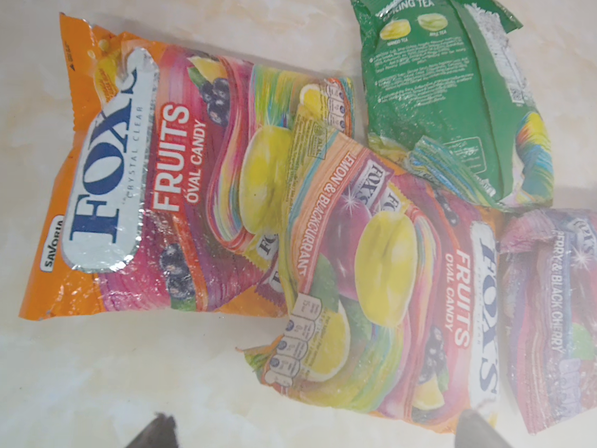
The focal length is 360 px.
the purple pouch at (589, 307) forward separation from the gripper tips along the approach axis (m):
0.09
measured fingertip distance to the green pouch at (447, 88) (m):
0.19
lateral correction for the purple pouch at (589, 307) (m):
right: 0.15
